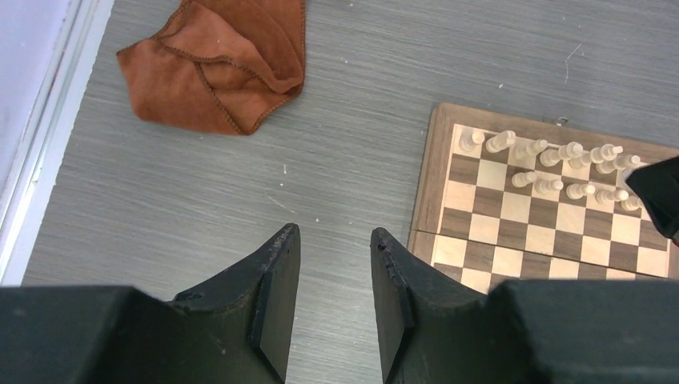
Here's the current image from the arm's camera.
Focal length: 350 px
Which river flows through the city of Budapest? The Danube flows through Budapest.
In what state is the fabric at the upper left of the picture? Crumpled and loosely folded
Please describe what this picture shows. The picture shows a grey wood-grain surface with a rumpled brown cloth and a wooden chessboard holding pale pieces, seen above the dark fingers of a gripper.
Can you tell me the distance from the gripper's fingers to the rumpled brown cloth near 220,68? 273 mm
